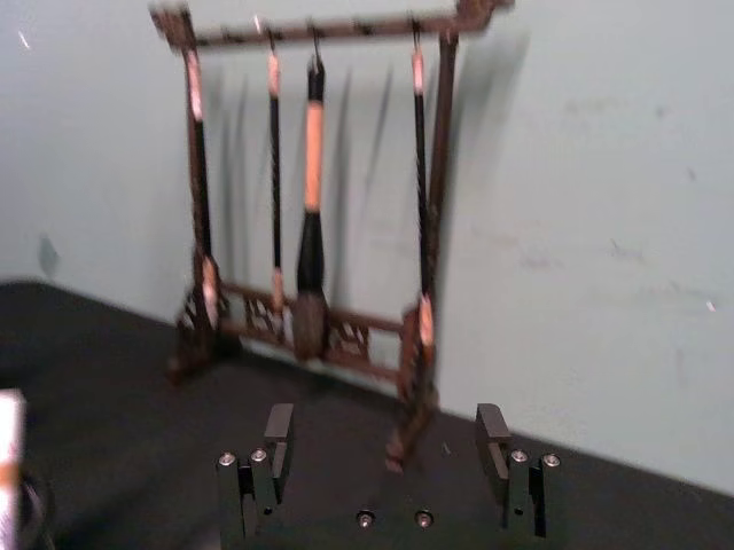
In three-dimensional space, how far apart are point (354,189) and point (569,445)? 29.8 cm
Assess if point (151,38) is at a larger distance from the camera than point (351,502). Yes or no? yes
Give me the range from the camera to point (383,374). 39.8 cm
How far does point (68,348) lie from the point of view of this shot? 53.8 cm
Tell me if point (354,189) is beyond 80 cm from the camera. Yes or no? no
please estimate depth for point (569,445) 38.8 cm
